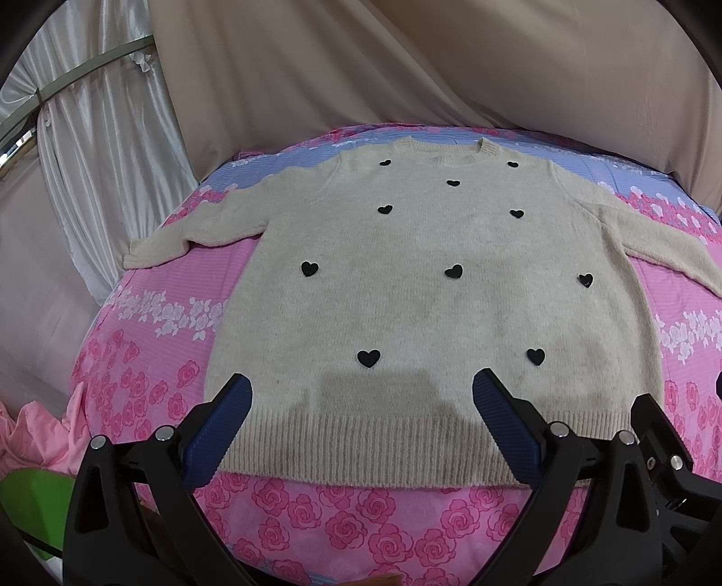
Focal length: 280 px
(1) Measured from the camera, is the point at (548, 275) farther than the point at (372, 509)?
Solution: Yes
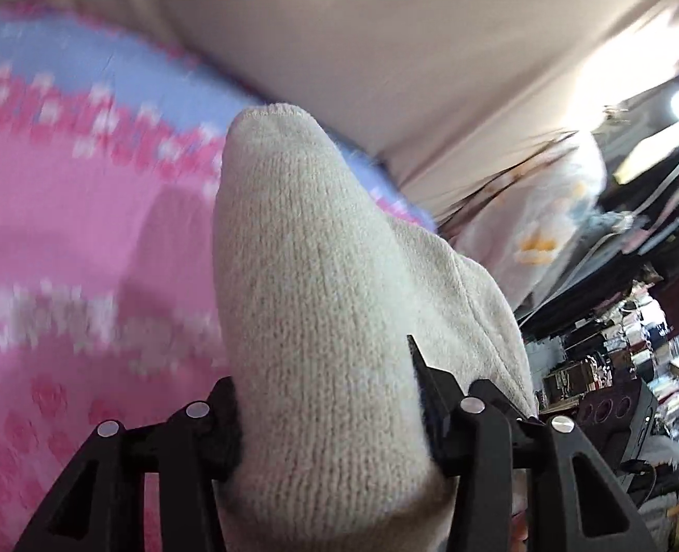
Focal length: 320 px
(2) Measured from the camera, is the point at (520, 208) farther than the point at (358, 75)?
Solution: Yes
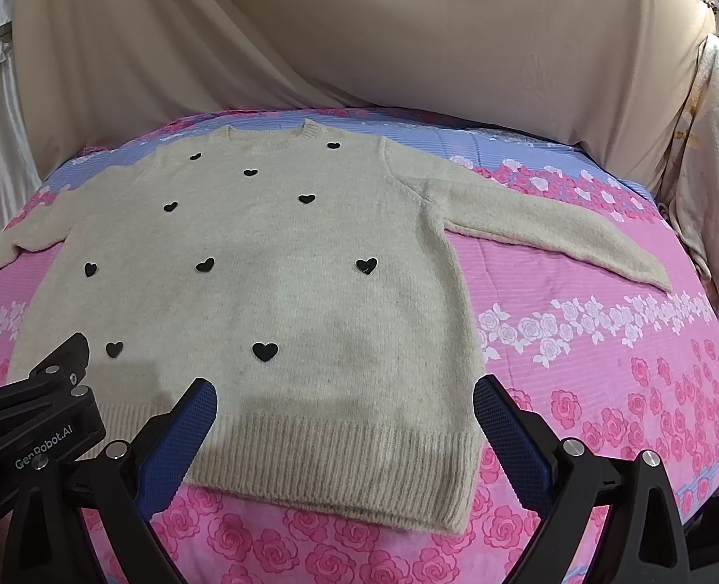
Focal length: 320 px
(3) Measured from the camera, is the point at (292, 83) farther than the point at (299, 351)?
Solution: Yes
